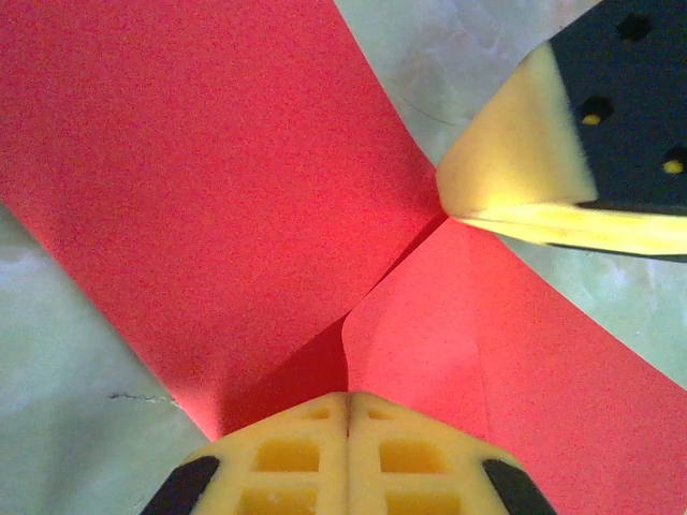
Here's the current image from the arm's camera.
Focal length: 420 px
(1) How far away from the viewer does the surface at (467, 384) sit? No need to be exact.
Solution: The distance from the camera to the surface at (467, 384) is 11 cm.
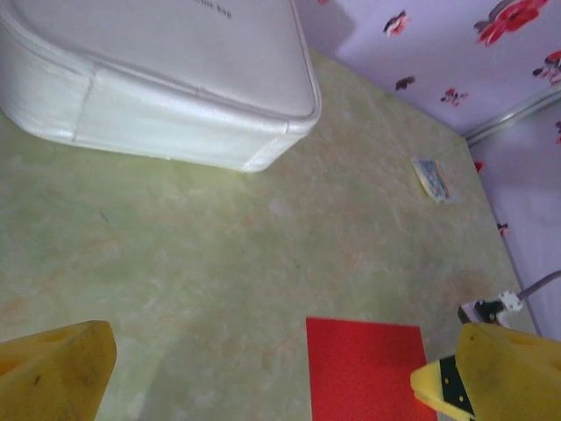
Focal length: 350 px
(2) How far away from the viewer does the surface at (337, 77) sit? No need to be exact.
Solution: The distance from the camera to the surface at (337, 77) is 58 cm.
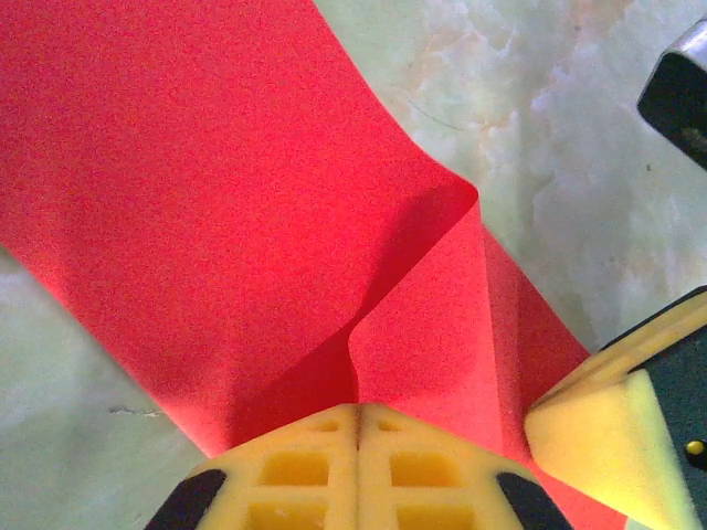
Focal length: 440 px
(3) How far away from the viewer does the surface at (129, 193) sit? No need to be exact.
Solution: The distance from the camera to the surface at (129, 193) is 9 cm.
